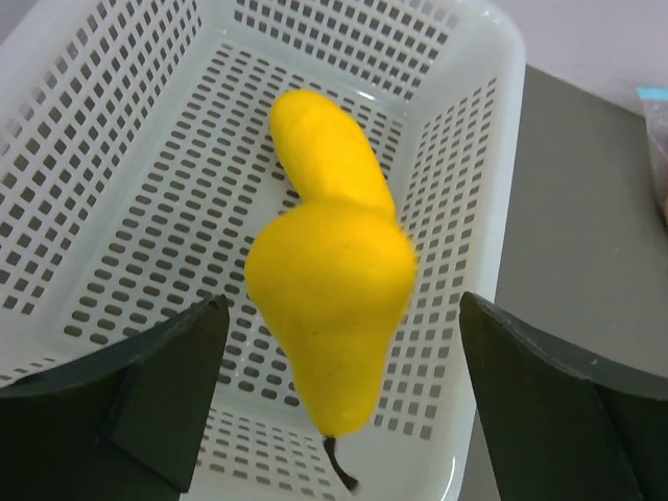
how far away is pixel (89, 326) from the camera in this shot
No need to be exact. Spell it out.
=> ten inches
Pixel (49, 283) is how far from the camera? No need to be exact. Spell it out.
=> nine inches
How far back from the lens is the yellow pear located at (334, 303)? No need to be exact. Spell it out.
=> eight inches
